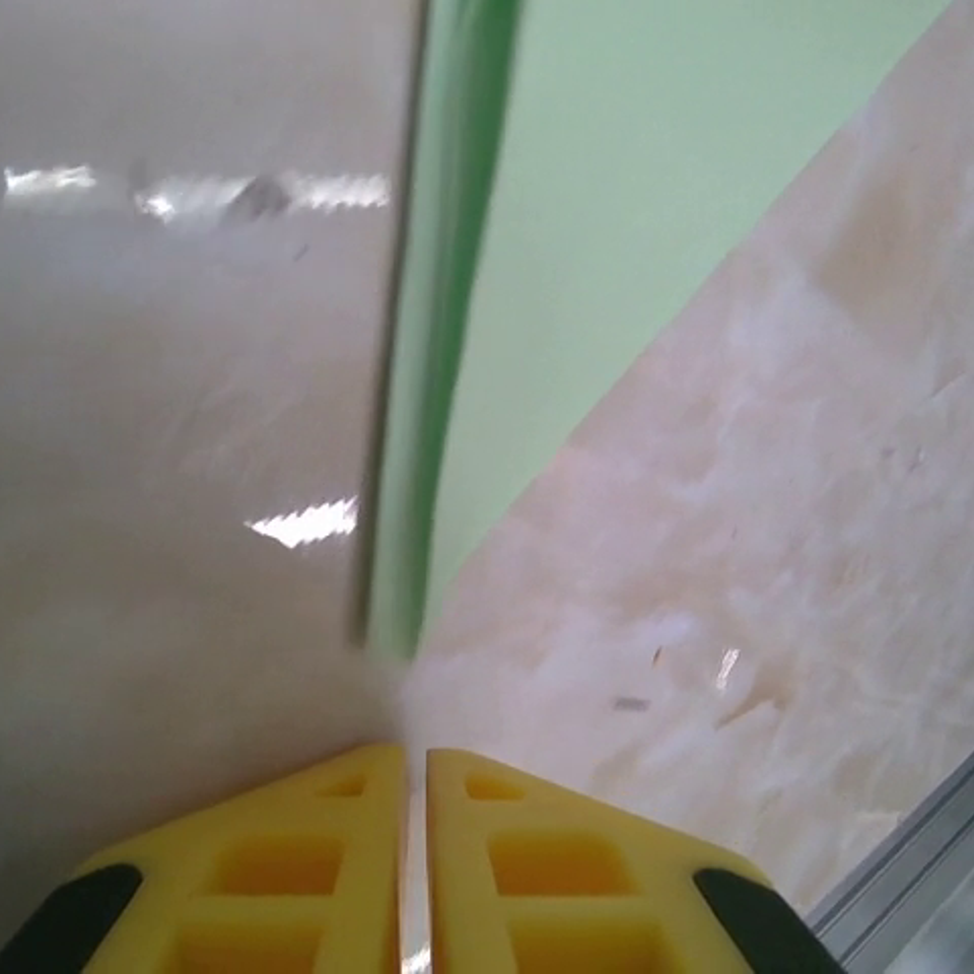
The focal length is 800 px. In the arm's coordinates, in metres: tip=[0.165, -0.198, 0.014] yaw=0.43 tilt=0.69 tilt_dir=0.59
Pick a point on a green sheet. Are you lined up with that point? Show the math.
Green sheet: at (658, 122)
Spot straight below the gripper: (400, 768)
Gap right in the picture ≈ 0.036 m
Gap up in the picture ≈ 0.074 m
Picture right, in the arm's axes = (cos(yaw), sin(yaw)) = (cos(0.43), sin(0.43)) = (0.909, 0.417)
Picture up, in the arm's axes = (-sin(yaw), cos(yaw)) = (-0.417, 0.909)
Move = gap right × picture right + gap up × picture up = 0.036 × (0.909, 0.417) + 0.074 × (-0.417, 0.909) = (0.002, 0.082) m
Target = tip + move = (0.165, -0.198) + (0.002, 0.082) = (0.167, -0.116) m
Length of the move = √(0.002² + 0.082²) = 0.082 m
Lined up (within 0.02 m)? 0.082 ≥ 0.02, so no
